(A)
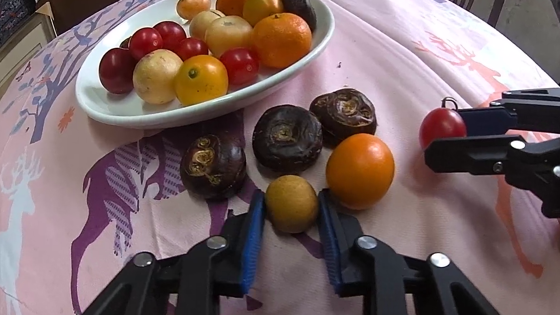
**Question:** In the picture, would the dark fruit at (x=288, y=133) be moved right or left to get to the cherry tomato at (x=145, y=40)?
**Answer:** Left

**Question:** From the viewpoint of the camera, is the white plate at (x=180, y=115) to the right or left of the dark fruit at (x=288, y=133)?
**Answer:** Left

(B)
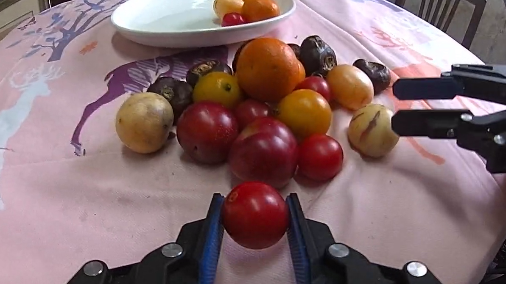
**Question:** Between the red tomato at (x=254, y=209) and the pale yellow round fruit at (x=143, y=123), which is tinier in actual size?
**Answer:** The red tomato

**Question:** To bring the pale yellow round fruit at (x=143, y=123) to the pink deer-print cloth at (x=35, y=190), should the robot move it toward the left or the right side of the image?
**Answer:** Left

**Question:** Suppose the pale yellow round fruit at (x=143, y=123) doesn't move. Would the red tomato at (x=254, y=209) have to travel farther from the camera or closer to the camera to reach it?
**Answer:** Farther

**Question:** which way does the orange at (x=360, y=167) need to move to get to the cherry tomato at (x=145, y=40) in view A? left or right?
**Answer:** Left

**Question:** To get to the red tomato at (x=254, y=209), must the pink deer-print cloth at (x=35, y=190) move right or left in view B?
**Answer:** Right

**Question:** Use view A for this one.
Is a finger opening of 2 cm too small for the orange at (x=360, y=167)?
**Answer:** Yes

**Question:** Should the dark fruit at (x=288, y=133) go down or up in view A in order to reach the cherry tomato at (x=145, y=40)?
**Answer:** Up

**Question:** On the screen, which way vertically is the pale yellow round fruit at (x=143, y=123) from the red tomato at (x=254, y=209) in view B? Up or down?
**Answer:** Up

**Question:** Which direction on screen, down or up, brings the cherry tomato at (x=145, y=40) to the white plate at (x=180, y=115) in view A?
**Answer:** Down

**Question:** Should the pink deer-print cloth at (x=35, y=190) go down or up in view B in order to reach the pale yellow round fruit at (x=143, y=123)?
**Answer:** Up

